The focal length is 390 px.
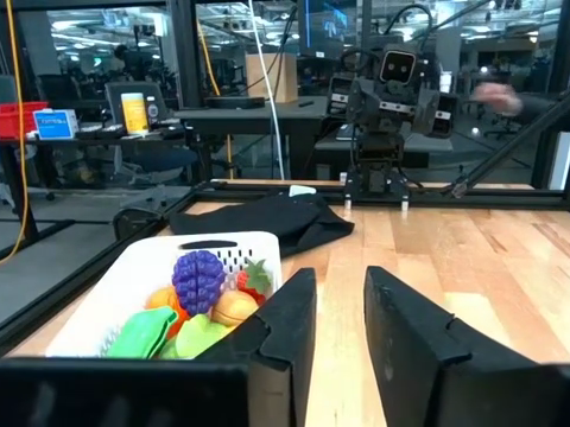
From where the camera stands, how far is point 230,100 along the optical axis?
3.885ft

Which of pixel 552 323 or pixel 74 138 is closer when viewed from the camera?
pixel 552 323

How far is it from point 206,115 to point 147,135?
106.1cm

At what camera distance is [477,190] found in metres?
0.741

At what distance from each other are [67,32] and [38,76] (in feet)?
1.629

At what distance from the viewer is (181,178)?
11.393 ft

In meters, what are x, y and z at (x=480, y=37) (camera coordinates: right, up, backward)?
(1.743, 1.575, -3.325)

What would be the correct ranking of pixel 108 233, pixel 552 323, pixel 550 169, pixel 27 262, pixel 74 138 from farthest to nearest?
pixel 550 169
pixel 108 233
pixel 27 262
pixel 74 138
pixel 552 323

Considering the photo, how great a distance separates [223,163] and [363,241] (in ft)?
7.127

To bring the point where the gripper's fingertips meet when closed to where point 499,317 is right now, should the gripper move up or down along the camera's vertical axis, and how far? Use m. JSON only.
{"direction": "down", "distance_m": 0.090}

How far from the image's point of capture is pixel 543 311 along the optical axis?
39.8cm

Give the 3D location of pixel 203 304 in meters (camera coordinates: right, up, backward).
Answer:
(-0.076, -0.085, -0.363)

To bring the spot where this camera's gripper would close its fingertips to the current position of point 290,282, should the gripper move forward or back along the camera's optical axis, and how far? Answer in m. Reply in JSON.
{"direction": "back", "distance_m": 0.017}

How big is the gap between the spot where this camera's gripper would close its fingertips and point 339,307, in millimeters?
330

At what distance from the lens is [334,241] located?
0.594 m

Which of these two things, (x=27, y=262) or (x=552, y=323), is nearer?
(x=552, y=323)

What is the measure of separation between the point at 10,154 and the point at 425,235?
9.406 ft

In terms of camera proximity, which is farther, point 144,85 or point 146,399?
point 144,85

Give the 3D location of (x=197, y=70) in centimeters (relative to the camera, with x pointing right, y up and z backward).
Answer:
(-25.7, 42.4, -115.4)

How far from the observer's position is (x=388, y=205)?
74.2 cm

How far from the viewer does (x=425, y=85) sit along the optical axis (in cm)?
54.9

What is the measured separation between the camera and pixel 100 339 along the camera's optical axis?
30.3 cm

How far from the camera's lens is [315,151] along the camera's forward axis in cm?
107.5

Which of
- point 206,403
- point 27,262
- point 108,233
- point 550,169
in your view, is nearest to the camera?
point 206,403

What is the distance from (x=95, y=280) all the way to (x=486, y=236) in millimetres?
568

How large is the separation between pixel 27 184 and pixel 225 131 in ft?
10.990

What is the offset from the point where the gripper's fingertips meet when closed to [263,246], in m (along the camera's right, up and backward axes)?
(-0.039, -0.014, -0.301)
